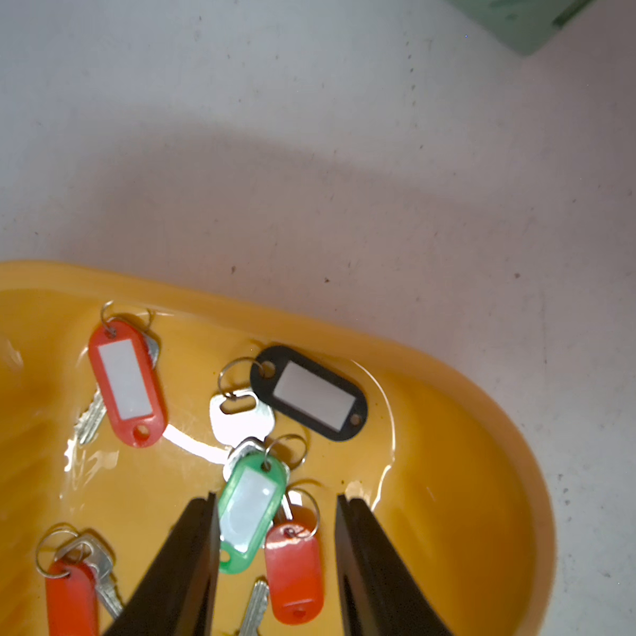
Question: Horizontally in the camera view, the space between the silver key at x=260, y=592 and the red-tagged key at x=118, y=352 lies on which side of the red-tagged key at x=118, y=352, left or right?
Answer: Right.

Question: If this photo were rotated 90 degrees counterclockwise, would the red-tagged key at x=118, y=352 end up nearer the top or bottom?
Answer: Bottom.

